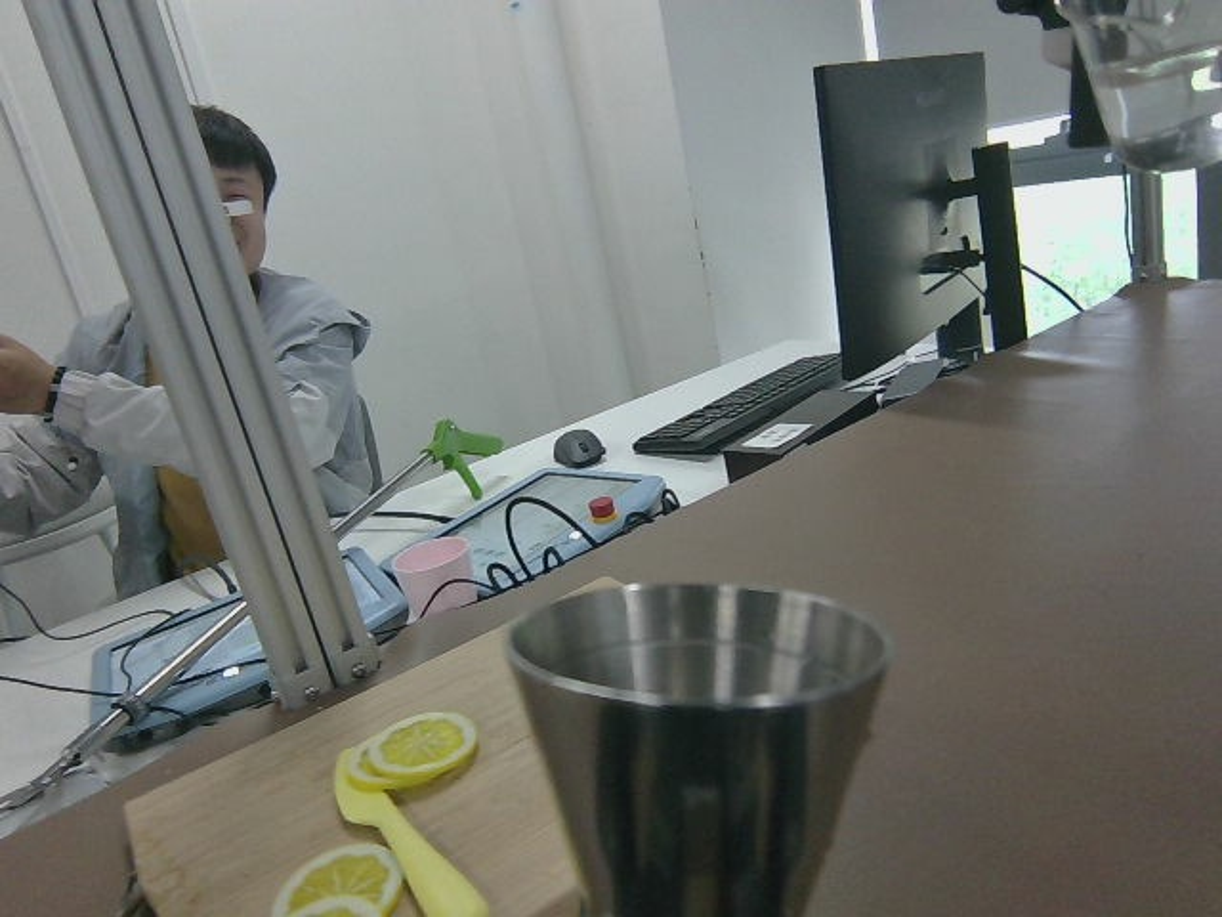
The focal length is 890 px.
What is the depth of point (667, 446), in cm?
121.8
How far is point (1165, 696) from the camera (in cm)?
41.9
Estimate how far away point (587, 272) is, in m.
2.78
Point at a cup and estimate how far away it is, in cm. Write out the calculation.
Location: (697, 715)
Endpoints: (541, 750), (858, 750)
Apparent size = 858 − 541 = 317 px
Real size ≈ 4.7 cm
Distance from the camera = focal length × real size ÷ apparent size = 890 × 4.7 ÷ 317 = 13.2 cm
